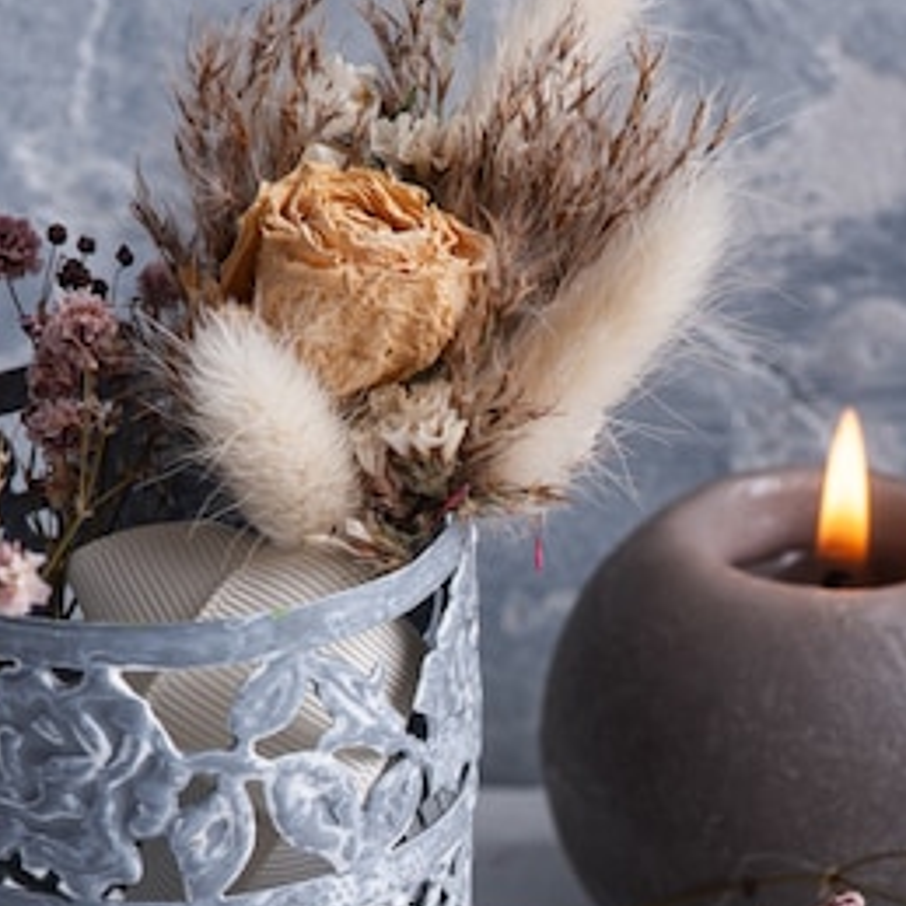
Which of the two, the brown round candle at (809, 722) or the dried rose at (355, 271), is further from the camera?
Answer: brown round candle
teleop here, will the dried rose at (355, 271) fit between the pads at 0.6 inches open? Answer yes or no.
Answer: no
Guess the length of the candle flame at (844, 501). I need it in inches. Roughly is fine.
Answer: 1
